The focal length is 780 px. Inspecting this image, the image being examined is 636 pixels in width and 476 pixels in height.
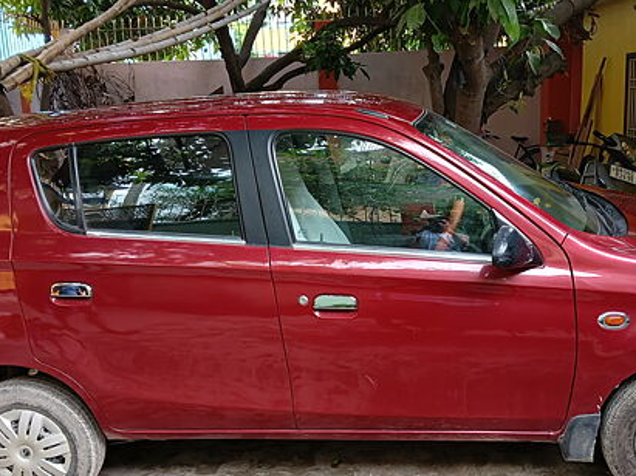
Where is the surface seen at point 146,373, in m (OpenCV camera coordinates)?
(-0.74, 0.59, 3.40)

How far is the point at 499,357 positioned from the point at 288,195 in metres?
1.09

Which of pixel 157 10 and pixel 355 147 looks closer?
pixel 355 147

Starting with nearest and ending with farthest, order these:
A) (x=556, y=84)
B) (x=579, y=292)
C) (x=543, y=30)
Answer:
(x=579, y=292), (x=543, y=30), (x=556, y=84)

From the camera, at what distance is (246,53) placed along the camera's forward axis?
10.2 metres

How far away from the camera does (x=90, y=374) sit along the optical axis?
3.43m

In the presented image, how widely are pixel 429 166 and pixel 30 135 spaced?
1731 millimetres

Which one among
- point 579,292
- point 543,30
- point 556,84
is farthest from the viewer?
point 556,84

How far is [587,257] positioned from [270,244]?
1.28m

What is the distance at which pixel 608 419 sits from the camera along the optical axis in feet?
10.3

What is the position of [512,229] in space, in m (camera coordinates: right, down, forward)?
(0.77, -0.03, 3.06)

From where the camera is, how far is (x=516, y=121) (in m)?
11.6

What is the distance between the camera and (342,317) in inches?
125

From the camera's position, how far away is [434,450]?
3807 millimetres

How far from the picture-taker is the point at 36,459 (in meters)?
3.52

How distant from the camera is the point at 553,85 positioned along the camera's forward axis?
1108 cm

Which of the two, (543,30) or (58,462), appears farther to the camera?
(543,30)

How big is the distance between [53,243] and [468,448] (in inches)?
85.2

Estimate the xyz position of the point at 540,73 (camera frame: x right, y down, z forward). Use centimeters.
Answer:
(192, -142, 672)

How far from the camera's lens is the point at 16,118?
3.78 m

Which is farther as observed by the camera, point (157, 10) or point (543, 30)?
point (157, 10)

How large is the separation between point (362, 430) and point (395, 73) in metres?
8.73

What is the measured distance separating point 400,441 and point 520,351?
811mm
